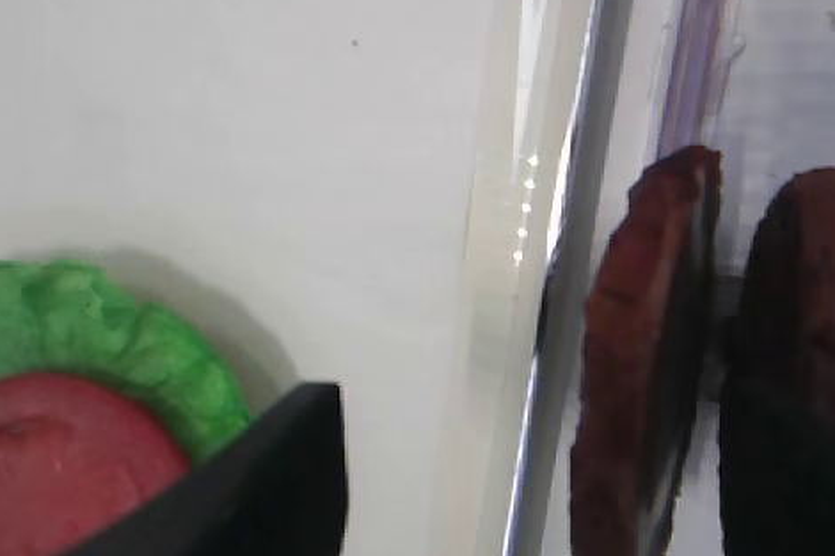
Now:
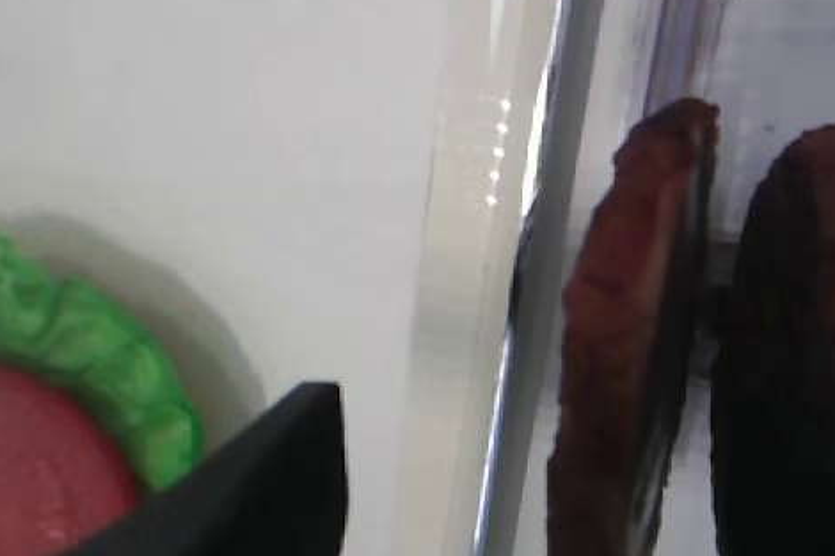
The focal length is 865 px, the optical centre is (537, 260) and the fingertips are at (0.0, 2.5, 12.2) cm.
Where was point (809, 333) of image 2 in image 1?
[796, 344]
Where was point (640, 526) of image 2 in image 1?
[651, 517]
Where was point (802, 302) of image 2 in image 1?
[788, 316]
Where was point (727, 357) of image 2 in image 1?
[732, 376]
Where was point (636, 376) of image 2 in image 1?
[645, 373]
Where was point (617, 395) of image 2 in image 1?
[628, 388]
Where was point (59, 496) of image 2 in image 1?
[135, 497]
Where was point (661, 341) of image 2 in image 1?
[668, 347]
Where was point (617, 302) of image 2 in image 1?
[628, 310]
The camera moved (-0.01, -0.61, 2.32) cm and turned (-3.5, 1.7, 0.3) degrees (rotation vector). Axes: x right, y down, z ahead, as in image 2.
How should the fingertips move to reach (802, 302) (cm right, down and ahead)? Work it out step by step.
In image 1: (788, 316)
Lens distortion: small
With the camera's turn undone = (788, 316) rotated by (3.5, -1.7, -0.3) degrees = (760, 262)
Disparity in x = 760 - 802 = -42 px
Pixels from centre = 760 - 537 = 223 px
Depth = (focal length * move right - pixels from centre * move ahead) / disparity = (865 * (-0.01) - 223 * 2.32) / (-42) = (-8.65 - 517.36) / (-42) = -526.01 / (-42) = 12.5 cm
Right of the camera = (x - centre x) * depth / focal length = (802 - 537) * 12.5 / 865 = 3.8 cm
Down from the camera = (y - centre y) * depth / focal length = (302 - 260) * 12.5 / 865 = 0.6 cm
From the fingertips = (right, down, depth) - fingertips = (3.8, 0.6, 12.5) - (0.0, 2.5, 12.2) = (3.8, -1.9, 0.3) cm
Between the fingers? maybe
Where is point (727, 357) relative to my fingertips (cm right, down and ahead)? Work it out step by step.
In image 1: (732, 376)
Lens distortion: small
With the camera's turn undone = (732, 376) rotated by (3.5, -1.7, -0.3) degrees = (705, 321)
Disparity in y = 321 - 357 = -36 px
Pixels from centre = 321 - 260 = 61 px
Depth = (focal length * move down - pixels from centre * move ahead) / disparity = (865 * (-0.61) - 61 * 2.32) / (-36) = (-527.65 - 141.52) / (-36) = -669.17 / (-36) = 18.6 cm
Right of the camera = (x - centre x) * depth / focal length = (727 - 537) * 18.6 / 865 = 4.1 cm
Down from the camera = (y - centre y) * depth / focal length = (357 - 260) * 18.6 / 865 = 2.1 cm
From the fingertips = (right, down, depth) - fingertips = (4.1, 2.1, 18.6) - (0.0, 2.5, 12.2) = (4.1, -0.4, 6.4) cm
Between the fingers? no
